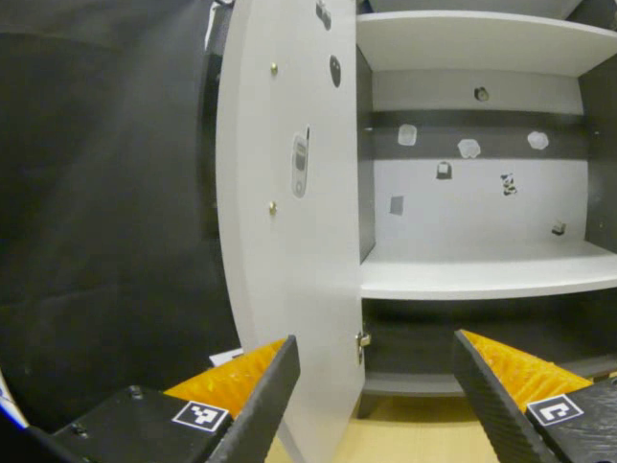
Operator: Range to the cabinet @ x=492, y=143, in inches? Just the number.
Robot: 20.1
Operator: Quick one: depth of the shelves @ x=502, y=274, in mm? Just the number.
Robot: 360
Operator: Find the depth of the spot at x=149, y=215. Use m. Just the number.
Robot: 0.832
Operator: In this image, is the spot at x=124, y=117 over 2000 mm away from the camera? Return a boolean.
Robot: False
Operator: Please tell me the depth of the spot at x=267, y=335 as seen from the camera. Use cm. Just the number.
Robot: 17.3
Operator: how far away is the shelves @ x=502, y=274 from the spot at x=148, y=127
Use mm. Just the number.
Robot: 970
